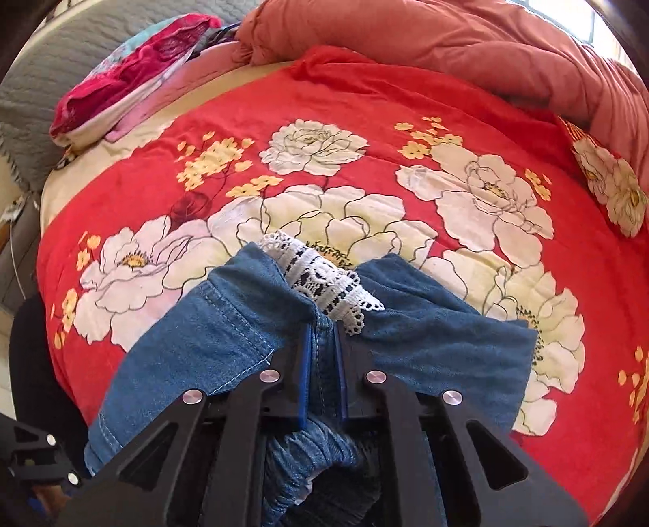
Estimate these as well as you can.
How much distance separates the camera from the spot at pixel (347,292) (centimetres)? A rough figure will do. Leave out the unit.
12
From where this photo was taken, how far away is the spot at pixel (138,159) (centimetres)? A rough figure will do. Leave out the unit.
27
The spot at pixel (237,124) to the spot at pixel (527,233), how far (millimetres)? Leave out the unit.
360
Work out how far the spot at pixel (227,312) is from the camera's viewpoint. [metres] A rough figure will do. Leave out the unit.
0.12
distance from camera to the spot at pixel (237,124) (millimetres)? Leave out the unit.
282
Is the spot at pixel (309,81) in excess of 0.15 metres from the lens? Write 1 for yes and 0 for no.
1
